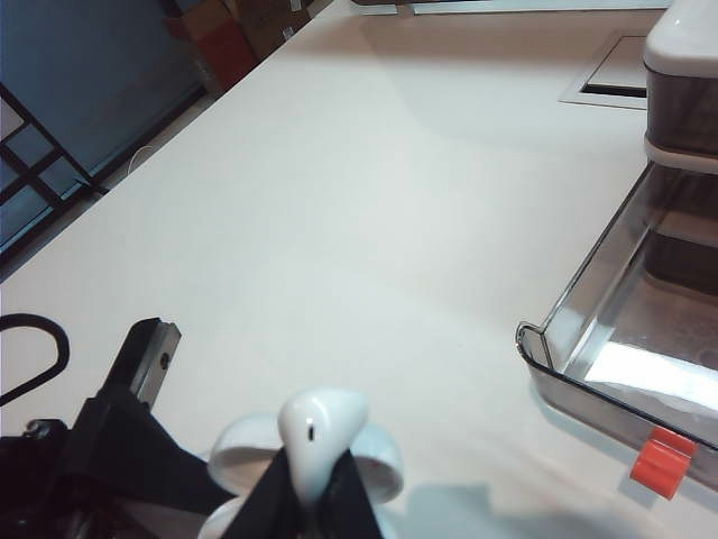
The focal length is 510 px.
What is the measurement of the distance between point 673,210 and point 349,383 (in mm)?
223

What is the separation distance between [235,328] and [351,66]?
1.361 feet

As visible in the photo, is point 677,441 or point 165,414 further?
point 165,414

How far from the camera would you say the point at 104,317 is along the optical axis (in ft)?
1.669

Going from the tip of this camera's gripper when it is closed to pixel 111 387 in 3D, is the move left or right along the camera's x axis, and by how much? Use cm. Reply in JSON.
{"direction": "left", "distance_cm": 6.8}

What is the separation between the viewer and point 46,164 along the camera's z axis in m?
2.382

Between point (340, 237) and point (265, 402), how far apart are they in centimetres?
16.2

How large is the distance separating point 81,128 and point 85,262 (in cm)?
238.7

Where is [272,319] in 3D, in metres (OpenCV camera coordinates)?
(-0.077, 0.043, 0.421)

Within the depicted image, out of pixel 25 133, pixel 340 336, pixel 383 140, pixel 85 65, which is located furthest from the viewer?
pixel 85 65

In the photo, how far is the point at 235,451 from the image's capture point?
11.2 cm

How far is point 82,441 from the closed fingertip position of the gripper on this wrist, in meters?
0.081

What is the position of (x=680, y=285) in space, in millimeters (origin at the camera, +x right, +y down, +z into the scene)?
(187, 11, 304)

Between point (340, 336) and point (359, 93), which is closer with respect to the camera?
point (340, 336)

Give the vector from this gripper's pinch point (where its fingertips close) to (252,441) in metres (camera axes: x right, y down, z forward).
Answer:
(-0.015, 0.000, 0.014)

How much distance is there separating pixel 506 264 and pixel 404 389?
118 millimetres

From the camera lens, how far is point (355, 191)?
0.496 meters

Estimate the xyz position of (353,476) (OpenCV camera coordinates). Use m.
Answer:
(-0.002, 0.035, 0.087)

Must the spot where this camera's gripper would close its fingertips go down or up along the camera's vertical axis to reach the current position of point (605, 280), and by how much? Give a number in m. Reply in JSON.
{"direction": "up", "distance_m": 0.031}

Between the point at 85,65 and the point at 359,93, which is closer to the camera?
the point at 359,93

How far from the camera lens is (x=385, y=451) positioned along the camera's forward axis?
0.103 meters

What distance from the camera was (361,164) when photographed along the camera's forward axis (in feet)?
1.712

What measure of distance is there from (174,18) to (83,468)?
279.4 centimetres

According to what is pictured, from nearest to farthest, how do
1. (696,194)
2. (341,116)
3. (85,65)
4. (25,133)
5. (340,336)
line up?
(696,194), (340,336), (341,116), (25,133), (85,65)

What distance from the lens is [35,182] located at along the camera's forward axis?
2391 mm

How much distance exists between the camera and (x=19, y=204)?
243.4 cm

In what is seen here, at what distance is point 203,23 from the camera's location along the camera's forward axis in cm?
244.4
